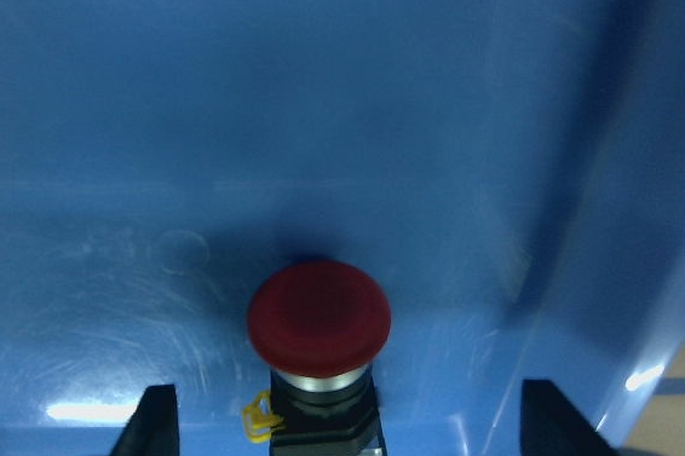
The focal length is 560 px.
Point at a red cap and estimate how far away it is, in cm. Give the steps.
Pixel: (320, 317)
Edge pixels: (248, 319), (390, 319)
Size in pixels = 390 - 248 = 142 px
Real size ≈ 3.7 cm
Distance = focal length × real size / size in pixels = 560 × 3.7 / 142 = 14.6 cm
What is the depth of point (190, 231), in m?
0.160
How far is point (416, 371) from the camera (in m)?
0.197
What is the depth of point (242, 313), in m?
0.178
